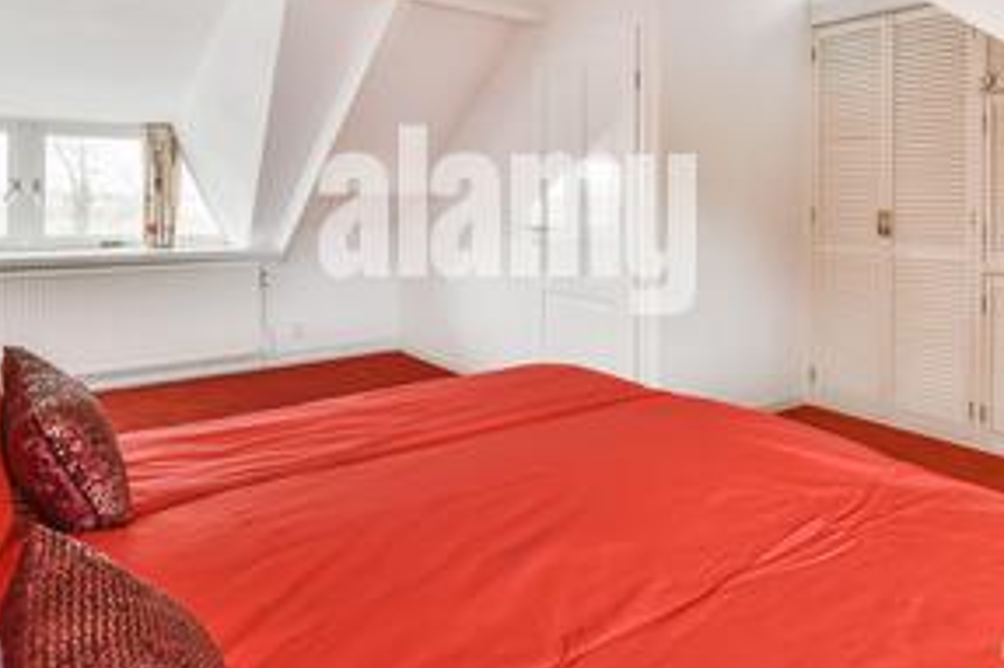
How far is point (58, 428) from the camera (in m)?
1.354
